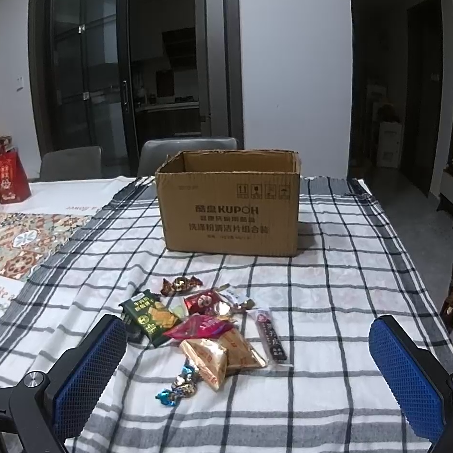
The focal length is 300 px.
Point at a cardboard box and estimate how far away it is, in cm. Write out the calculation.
Pixel: (220, 202)
Opposite edges: (159, 202), (298, 202)
Span in the image = 298 - 159 = 139 px
Physical span ≈ 22.7 cm
Depth = focal length · physical span / span in the image = 300 · 22.7 / 139 = 49.0 cm
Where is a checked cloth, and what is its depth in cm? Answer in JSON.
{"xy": [311, 440], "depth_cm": 22.3}
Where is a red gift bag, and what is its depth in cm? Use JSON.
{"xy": [10, 178], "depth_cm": 79.9}
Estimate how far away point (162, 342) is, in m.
0.337
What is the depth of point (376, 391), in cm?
26.2
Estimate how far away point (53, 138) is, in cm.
184.7
